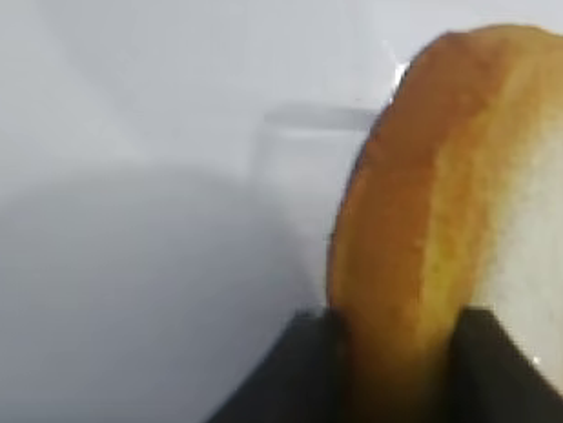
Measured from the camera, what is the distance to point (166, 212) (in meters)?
0.27

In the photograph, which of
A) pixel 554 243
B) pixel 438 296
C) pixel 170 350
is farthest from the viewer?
pixel 170 350

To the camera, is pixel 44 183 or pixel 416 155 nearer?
pixel 416 155

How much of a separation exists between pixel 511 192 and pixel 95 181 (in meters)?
0.17

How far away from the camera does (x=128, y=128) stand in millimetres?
268

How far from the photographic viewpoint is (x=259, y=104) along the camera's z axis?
0.27 meters

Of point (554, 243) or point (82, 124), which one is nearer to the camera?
point (554, 243)

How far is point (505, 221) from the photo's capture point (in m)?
0.12

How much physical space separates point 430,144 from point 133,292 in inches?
6.45

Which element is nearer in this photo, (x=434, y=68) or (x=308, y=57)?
(x=434, y=68)

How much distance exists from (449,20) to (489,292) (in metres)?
0.16

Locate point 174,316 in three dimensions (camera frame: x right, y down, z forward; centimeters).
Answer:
(-3.1, 3.0, 26.5)

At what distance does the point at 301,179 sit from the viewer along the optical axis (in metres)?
0.27

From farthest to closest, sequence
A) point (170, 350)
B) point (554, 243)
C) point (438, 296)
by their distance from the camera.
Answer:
point (170, 350)
point (554, 243)
point (438, 296)

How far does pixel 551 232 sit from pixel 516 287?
0.01 m

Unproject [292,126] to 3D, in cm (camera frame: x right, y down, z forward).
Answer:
(0.3, -2.5, 26.7)

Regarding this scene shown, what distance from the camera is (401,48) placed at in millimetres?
268

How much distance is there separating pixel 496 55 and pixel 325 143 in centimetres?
14.3

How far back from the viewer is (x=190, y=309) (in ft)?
0.87

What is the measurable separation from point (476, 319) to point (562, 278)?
0.03 m

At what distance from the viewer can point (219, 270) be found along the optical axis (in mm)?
266

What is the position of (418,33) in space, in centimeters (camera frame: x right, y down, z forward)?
(4.1, -5.4, 26.8)

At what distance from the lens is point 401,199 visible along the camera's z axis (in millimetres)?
116
